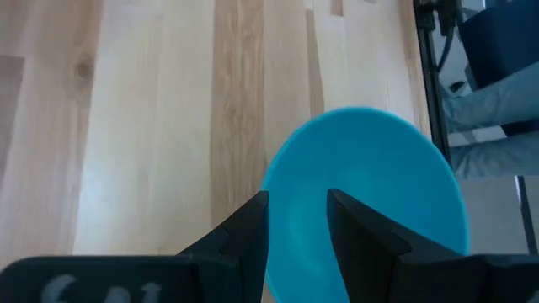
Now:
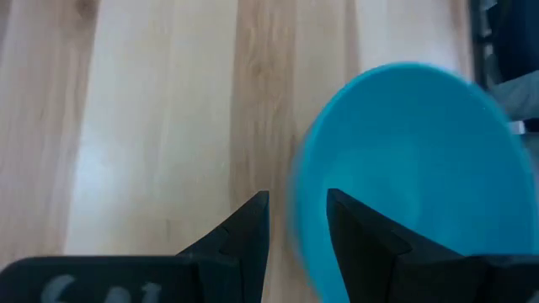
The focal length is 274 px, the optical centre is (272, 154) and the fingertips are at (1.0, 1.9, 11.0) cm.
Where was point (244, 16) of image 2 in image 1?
[219, 65]
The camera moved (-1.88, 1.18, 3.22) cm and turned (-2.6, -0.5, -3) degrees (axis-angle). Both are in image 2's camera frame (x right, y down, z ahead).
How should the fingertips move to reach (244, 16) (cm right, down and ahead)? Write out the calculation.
In image 1: (219, 65)
Lens distortion: small
With the camera's turn undone = (219, 65) rotated by (2.6, 0.5, 3) degrees = (226, 49)
Disparity in y = 49 - 16 = 33 px
Pixels from centre = 49 - 154 = -105 px
Depth = (focal length * move down - pixels from centre * move ahead) / disparity = (274 * 1.18 - (-105) * 3.22) / 33 = (323.32 - (-338.1)) / 33 = 661.42 / 33 = 20.0 cm
Right of the camera = (x - centre x) * depth / focal length = (244 - 272) * 20.0 / 274 = -2.0 cm
Down from the camera = (y - centre y) * depth / focal length = (16 - 154) * 20.0 / 274 = -10.1 cm
Offset = (right, down, depth) - fingertips = (-2.0, -10.1, 20.0) - (1.0, 1.9, 11.0) = (-3.0, -12.0, 9.0) cm
Between the fingers? no
